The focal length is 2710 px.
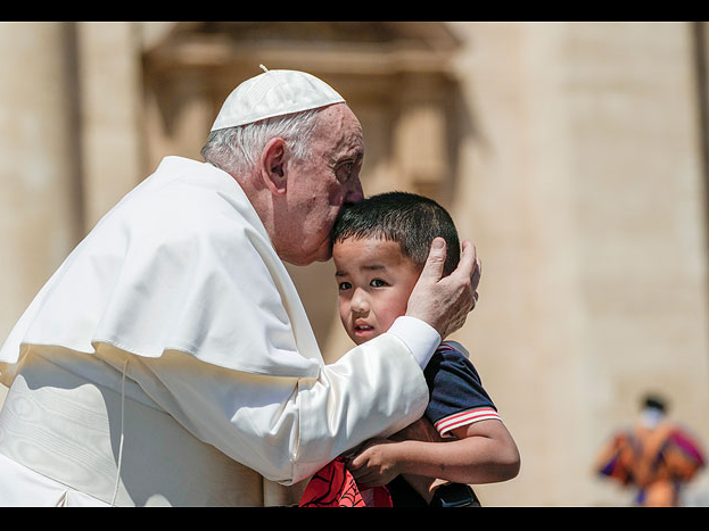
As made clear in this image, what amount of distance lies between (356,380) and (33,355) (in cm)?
81

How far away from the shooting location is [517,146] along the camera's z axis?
24.3 metres

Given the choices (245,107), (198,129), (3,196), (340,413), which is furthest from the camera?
(198,129)

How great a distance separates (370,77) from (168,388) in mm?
18380

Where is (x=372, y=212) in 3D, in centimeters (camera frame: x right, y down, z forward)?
(5, -14, 688)

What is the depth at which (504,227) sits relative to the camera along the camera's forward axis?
2413 centimetres

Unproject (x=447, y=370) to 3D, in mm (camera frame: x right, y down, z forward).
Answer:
(222, 249, 6453)

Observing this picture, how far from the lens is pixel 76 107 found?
68.6ft

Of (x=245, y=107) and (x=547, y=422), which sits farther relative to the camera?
(x=547, y=422)

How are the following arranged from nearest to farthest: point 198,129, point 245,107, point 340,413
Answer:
point 340,413 → point 245,107 → point 198,129

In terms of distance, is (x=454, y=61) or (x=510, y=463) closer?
(x=510, y=463)

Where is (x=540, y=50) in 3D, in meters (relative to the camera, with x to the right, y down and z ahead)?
(1.64, -1.90, 23.95)

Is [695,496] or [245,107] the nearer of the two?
[245,107]

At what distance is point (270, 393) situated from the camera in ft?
18.9

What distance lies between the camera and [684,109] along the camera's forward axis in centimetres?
2391

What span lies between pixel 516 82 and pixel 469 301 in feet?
58.6

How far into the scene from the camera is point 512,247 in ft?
79.3

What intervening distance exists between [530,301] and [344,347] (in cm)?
193

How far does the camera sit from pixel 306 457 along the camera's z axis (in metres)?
5.76

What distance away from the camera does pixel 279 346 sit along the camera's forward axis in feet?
19.4

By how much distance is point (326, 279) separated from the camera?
928 inches

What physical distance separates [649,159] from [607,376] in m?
2.02

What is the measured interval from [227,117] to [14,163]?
39.2 feet
